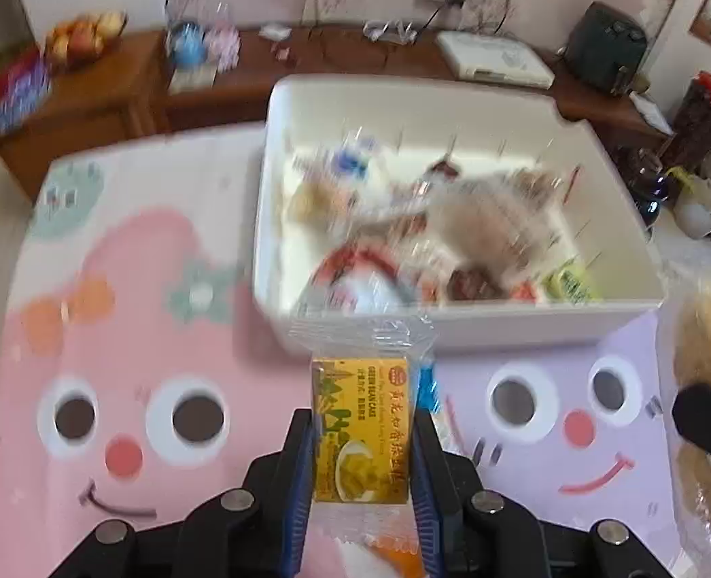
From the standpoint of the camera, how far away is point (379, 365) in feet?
0.36

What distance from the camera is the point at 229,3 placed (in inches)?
41.65

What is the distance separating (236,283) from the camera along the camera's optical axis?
0.34 metres

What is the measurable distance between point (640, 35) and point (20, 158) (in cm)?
191.4

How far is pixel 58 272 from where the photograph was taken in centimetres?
33.3

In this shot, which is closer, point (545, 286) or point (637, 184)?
point (545, 286)

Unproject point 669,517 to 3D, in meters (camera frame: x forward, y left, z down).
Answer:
(0.255, -0.286, 0.199)

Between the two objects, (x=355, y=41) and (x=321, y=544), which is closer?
(x=321, y=544)

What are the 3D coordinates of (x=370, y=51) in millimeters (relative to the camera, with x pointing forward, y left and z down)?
(1093, -45, -703)

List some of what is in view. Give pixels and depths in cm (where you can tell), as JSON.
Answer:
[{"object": "red tin", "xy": [5, 88]}, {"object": "white bin", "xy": [289, 209], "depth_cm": 37.4}, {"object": "long wooden cabinet", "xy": [105, 94], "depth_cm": 77.4}, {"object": "fruit bowl", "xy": [85, 37], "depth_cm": 76.9}, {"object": "dark appliance", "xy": [605, 47], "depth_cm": 102.0}]

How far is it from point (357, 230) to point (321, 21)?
1.21m

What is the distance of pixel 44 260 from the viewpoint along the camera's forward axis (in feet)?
1.11

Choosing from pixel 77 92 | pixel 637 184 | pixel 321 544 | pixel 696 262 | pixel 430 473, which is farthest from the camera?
pixel 696 262

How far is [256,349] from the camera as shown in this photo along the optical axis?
31.2 centimetres

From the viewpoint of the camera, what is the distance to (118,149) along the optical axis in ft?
1.37

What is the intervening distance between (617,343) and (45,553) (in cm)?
53.2

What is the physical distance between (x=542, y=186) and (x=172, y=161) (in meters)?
0.38

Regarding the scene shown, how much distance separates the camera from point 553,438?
0.953 ft
